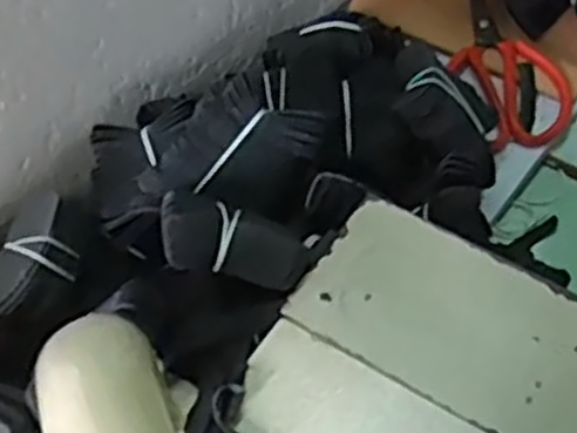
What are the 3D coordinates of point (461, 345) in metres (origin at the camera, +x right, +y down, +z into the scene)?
(0.084, 0.062, 0.429)

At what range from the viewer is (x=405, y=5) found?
2.460ft

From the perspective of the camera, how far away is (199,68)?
2.051ft

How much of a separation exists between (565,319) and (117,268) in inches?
10.36

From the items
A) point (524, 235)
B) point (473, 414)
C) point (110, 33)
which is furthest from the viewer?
point (524, 235)

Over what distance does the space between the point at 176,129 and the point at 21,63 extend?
0.094 metres

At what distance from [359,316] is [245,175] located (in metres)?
0.112

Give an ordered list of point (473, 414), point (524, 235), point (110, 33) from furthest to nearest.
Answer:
point (524, 235) → point (110, 33) → point (473, 414)

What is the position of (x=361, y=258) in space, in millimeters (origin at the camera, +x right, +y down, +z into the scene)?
(39, 22, 464)

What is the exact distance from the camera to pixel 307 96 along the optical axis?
0.561 m

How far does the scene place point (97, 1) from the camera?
1.674 feet

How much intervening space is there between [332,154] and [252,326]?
6.32 inches

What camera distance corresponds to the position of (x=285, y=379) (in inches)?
16.72

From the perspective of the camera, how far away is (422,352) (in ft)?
1.404

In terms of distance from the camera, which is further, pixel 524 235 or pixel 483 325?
pixel 524 235

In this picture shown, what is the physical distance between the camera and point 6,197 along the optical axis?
1.750 ft

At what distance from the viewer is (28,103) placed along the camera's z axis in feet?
1.671

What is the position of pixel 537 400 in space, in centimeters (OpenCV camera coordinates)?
(11.6, 8.5, 41.2)

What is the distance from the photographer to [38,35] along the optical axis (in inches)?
19.25

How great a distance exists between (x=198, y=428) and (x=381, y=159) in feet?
0.800

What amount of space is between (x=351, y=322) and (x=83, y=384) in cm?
16.9

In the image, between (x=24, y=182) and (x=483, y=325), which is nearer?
(x=483, y=325)
